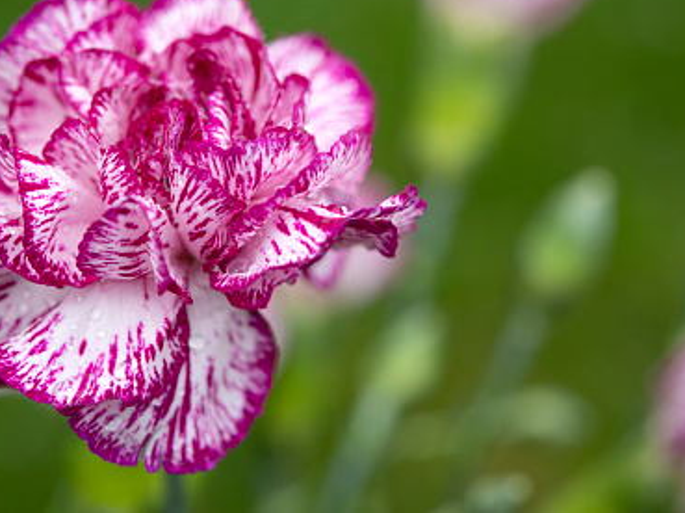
Operator: Check which of the pink and white carnation at <145, 214> and the slender stem at <491, 391> is farther from the camera.
Robot: the slender stem
Operator: Tell me if the flower bud at <568, 235> is nearer to the camera than 48 centimeters.
Robot: yep
Operator: How far is the pink and white carnation at <145, 214> to the slender stem at <491, 391>? Give it in cm.
Robot: 9.3 centimeters
Operator: What is the depth value of the ruffled petal at <192, 396>? Give it in cm.
Robot: 16.9 centimeters
Operator: camera to the surface at <104, 4> distance pls
Give it in cm.
Robot: 17.9 centimeters
Operator: Camera-to-surface at <208, 157> range? Give it in cm.
Robot: 16.7 centimeters
Operator: What is the distance between the camera and the surface at <19, 92>? Give it in cm.
Robot: 17.6 centimeters
